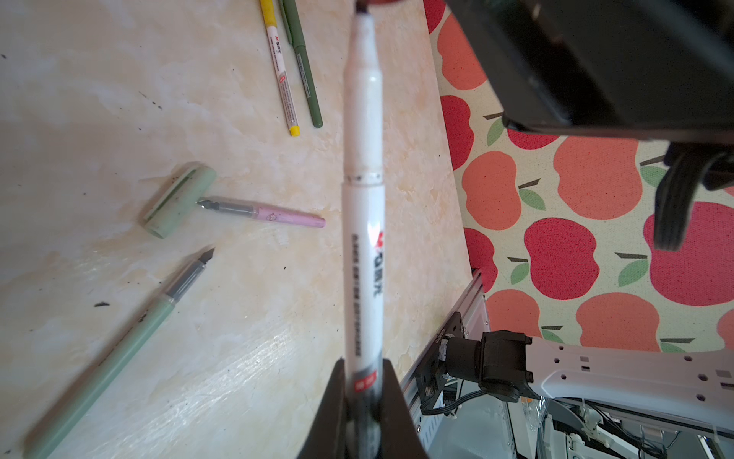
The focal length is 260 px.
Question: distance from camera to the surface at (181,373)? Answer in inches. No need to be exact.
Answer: Roughly 7in

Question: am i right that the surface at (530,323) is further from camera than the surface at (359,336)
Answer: Yes

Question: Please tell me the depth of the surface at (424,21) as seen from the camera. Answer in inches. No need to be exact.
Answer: Roughly 24in

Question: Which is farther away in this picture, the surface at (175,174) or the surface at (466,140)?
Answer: The surface at (466,140)

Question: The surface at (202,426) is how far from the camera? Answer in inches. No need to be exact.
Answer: Roughly 7in

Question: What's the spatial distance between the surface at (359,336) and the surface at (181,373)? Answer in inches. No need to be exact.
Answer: Roughly 7in

